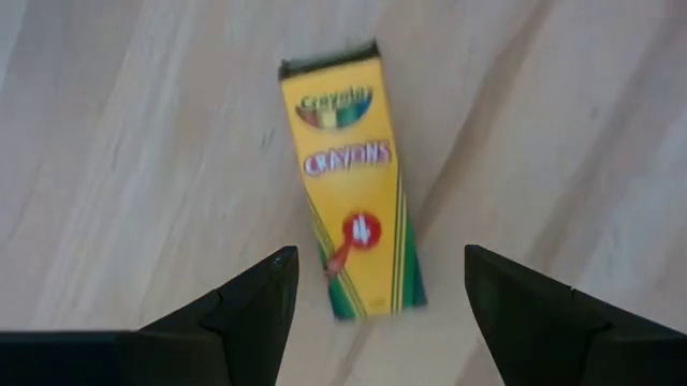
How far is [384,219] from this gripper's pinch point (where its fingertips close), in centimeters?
2.8

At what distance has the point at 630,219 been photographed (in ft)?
0.462

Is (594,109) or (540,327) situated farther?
(594,109)

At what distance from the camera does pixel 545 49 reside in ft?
0.445

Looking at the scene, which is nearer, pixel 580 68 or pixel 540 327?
pixel 540 327

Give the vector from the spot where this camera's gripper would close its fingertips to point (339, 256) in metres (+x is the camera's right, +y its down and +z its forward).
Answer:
(-0.013, 0.005, 0.028)

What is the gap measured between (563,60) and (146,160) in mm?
182

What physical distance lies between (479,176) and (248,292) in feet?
0.353

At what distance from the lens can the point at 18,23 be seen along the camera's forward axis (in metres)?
0.154

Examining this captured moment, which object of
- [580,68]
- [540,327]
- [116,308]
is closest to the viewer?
[540,327]

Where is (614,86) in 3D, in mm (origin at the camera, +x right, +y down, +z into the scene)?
(105, -43, 135)

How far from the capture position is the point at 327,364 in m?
0.163

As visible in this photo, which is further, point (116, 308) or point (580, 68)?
point (116, 308)

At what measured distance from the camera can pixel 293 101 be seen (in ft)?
0.434

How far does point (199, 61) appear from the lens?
0.150 m

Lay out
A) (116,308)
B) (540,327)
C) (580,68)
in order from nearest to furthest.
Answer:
1. (540,327)
2. (580,68)
3. (116,308)

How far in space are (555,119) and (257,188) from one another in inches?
5.03

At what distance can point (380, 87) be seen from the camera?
129mm

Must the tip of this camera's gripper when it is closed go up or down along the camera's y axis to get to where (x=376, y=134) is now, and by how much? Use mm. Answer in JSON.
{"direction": "up", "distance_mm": 43}

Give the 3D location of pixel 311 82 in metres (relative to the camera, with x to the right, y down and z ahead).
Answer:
(-0.013, -0.043, 0.131)

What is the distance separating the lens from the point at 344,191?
0.135 m

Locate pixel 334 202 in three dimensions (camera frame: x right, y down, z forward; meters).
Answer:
(-0.005, 0.002, 0.135)

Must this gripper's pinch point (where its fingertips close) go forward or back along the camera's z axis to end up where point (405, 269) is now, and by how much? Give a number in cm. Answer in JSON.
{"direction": "forward", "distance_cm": 2.8}

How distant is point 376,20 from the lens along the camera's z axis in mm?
140

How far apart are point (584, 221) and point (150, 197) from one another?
0.190 m

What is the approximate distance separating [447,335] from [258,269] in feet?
0.346

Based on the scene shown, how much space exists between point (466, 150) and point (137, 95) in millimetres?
146
